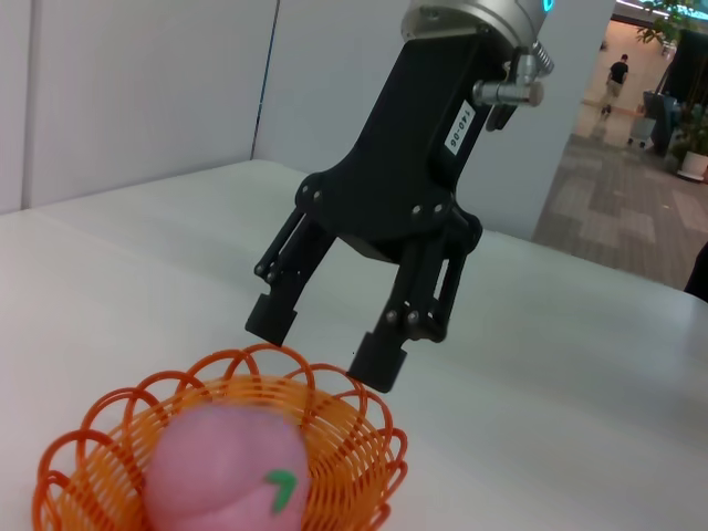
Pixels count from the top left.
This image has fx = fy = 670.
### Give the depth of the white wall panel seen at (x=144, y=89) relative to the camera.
I'd estimate 0.64 m.

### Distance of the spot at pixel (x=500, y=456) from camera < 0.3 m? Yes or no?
no

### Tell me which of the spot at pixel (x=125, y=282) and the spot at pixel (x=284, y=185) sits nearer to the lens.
Going with the spot at pixel (x=125, y=282).

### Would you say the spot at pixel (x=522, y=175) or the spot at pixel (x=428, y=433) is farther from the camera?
The spot at pixel (x=522, y=175) is further.

